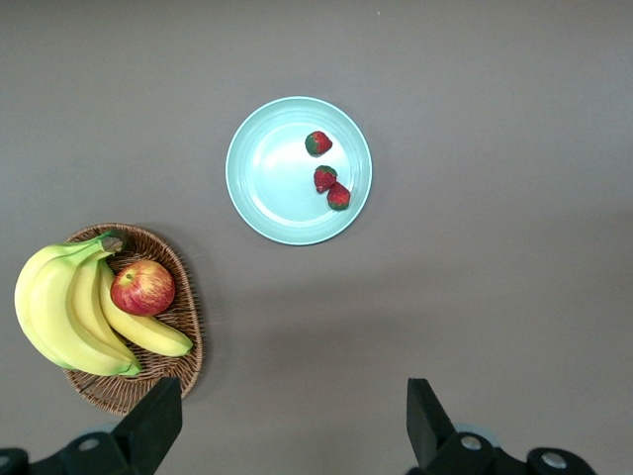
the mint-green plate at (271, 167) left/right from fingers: 6 centimeters to the left
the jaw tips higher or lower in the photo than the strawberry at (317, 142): lower
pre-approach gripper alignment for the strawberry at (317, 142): 1 centimeter to the right, 16 centimeters up
